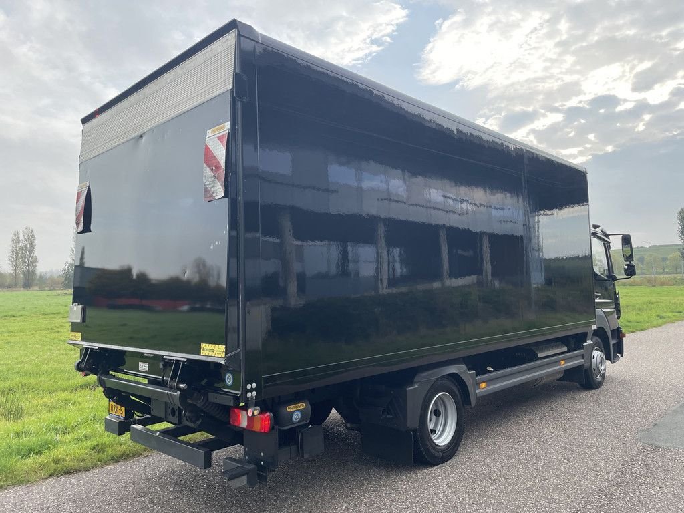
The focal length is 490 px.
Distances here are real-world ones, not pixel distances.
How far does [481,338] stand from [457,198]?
1.42 m

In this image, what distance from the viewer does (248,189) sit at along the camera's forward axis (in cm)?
312

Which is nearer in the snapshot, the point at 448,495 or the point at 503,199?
the point at 448,495

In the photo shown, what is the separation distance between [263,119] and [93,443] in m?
3.80

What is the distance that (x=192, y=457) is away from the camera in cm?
338

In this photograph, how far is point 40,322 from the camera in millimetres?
21734

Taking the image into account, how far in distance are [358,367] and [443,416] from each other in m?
1.42

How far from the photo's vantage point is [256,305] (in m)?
3.07

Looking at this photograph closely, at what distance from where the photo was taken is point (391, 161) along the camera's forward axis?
165 inches

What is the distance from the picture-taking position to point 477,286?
4.92 meters

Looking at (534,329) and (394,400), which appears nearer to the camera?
(394,400)

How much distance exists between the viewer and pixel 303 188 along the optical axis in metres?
3.46

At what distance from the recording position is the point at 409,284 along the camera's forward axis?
164 inches

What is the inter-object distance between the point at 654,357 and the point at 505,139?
7.47 meters

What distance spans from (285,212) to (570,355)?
5.08 m

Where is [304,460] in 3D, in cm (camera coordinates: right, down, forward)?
(-35, 190, 459)

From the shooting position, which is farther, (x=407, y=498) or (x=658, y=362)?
(x=658, y=362)

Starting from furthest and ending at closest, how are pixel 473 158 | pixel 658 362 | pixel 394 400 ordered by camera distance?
pixel 658 362 > pixel 473 158 > pixel 394 400

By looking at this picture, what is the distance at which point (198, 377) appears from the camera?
3.30 meters

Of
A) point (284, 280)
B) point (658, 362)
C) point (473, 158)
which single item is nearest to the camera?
point (284, 280)

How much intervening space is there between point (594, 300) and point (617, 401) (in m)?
1.38

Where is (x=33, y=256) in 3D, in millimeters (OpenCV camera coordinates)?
(-43370, -47, 69312)

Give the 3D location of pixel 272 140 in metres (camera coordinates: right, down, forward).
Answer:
(-0.46, -0.77, 3.29)
